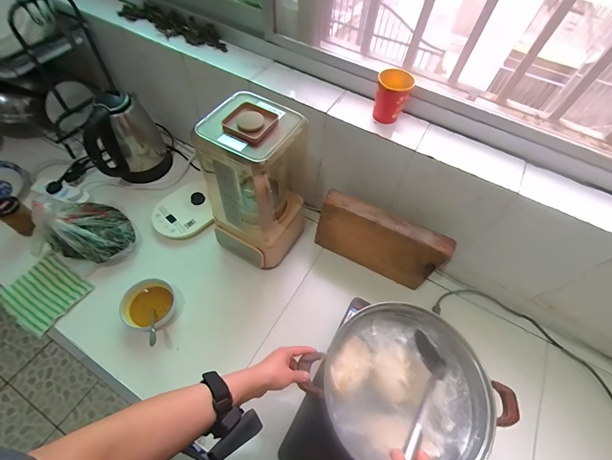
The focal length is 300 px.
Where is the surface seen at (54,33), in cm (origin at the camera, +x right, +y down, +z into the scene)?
(-61.9, -48.2, 74.5)

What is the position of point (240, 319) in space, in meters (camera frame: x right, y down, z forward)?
(-0.166, 0.227, 0.765)

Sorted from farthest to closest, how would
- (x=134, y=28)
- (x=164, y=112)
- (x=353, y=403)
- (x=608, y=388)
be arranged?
(x=164, y=112) → (x=134, y=28) → (x=608, y=388) → (x=353, y=403)

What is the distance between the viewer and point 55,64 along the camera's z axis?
84.5 centimetres

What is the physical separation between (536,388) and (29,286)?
3.984 ft

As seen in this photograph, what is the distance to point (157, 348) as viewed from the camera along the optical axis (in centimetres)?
70.8

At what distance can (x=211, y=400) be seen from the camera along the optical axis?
405 mm

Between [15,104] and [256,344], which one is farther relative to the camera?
[15,104]

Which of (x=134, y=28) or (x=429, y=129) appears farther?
(x=134, y=28)

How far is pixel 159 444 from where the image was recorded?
342 mm

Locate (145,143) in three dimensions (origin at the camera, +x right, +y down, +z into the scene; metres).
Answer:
(-0.501, -0.269, 0.945)

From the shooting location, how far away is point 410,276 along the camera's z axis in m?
0.74

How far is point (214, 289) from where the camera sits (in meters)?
0.80

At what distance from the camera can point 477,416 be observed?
54.3 centimetres

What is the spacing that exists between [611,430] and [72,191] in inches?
57.62

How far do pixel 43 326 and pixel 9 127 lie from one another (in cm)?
62.8

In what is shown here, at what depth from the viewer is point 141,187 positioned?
0.93 metres

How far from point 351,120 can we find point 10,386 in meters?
1.64

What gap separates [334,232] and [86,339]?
0.63 m

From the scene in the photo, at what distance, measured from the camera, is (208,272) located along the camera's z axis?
0.82m

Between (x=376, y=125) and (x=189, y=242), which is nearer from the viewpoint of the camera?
(x=376, y=125)

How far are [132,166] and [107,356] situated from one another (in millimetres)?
530

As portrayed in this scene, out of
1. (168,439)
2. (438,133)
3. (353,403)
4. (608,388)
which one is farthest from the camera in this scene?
(608,388)
